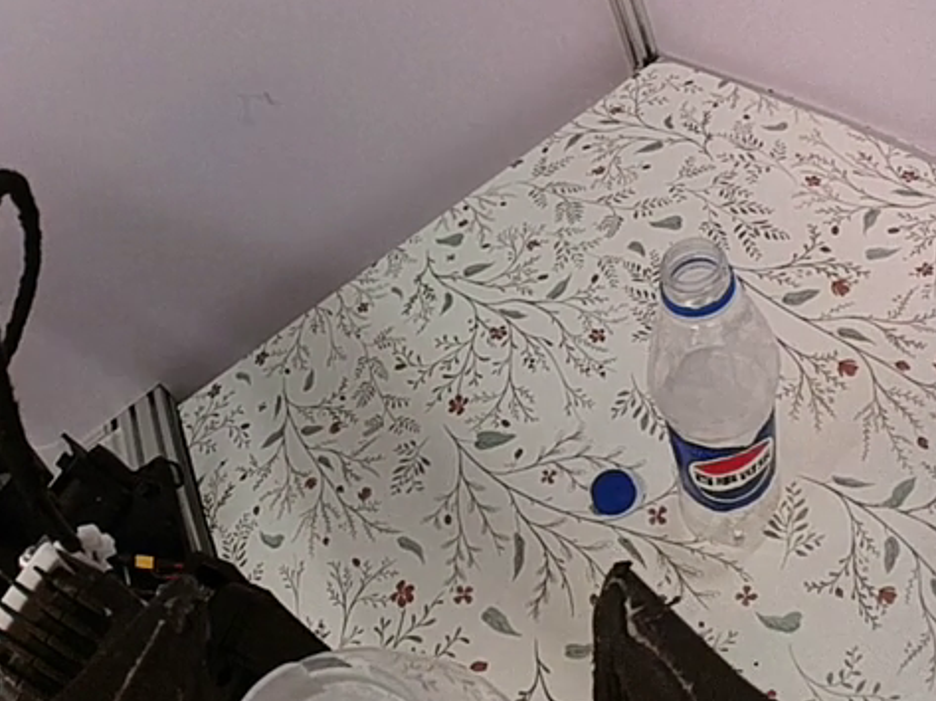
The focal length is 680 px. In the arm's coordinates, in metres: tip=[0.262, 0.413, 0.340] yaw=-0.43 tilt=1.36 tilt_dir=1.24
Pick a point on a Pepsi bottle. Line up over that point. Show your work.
Pepsi bottle: at (711, 422)
Going straight down, the gripper lands: below the picture
Gap right in the picture ≈ 0.070 m
Gap up in the picture ≈ 0.120 m
Picture right, in the arm's axes = (cos(yaw), sin(yaw)) = (cos(-0.43), sin(-0.43)) = (0.909, -0.417)
Picture up, in the arm's axes = (-sin(yaw), cos(yaw)) = (0.417, 0.909)
Move = gap right · picture right + gap up · picture up = 0.070 · (0.909, -0.417) + 0.120 · (0.417, 0.909) = (0.114, 0.080) m
New position = tip + move = (0.262, 0.413) + (0.114, 0.080) = (0.376, 0.493) m
Distance to move = √(0.114² + 0.080²) = 0.139 m
Lined up before the move (within 0.02 m)? 0.139 ≥ 0.02, so no
